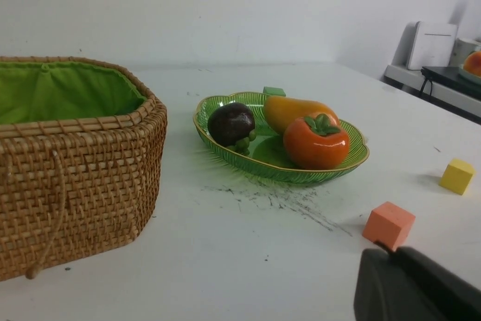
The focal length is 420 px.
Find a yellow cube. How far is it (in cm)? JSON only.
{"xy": [458, 173], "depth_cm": 58.4}
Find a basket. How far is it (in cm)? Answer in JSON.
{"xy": [42, 189], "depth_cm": 29.8}
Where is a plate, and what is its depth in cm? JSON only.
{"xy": [283, 173], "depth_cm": 50.2}
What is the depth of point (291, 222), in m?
0.475
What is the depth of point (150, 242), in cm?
39.7
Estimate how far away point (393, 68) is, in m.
1.310
